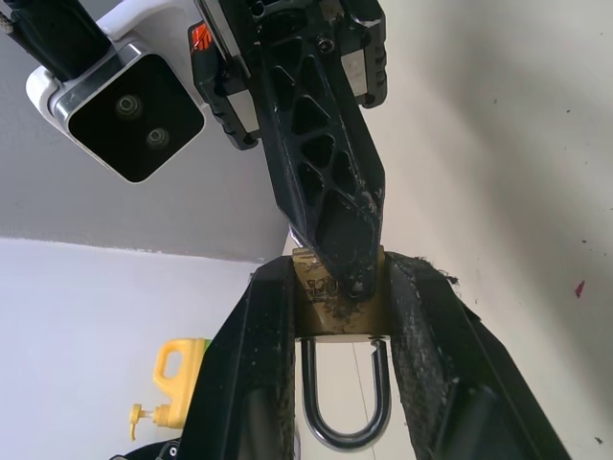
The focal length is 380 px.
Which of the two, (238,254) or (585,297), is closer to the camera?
(585,297)

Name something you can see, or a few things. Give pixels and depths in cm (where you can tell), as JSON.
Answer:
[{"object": "brass padlock", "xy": [335, 312], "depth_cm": 8.7}, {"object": "silvery shackle", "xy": [345, 422]}]

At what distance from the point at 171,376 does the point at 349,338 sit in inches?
21.36

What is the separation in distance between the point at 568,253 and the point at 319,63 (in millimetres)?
128

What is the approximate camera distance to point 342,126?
9.1cm

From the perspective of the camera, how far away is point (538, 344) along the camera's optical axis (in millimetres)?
163

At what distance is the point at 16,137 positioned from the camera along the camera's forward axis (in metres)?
0.56

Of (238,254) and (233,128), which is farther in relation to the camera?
(238,254)

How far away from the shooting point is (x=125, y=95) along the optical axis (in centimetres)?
12.5

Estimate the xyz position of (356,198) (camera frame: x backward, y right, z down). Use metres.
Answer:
(-0.089, 0.012, -0.008)

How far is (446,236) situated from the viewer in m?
0.23

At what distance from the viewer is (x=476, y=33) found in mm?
224

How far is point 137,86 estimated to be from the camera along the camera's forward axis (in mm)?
126

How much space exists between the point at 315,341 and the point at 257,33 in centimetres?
8.6

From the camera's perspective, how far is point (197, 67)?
0.385ft

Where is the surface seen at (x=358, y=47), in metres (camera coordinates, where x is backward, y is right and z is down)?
(-0.114, 0.016, -0.056)

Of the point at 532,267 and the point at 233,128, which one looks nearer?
the point at 233,128

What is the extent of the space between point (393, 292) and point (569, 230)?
112 mm
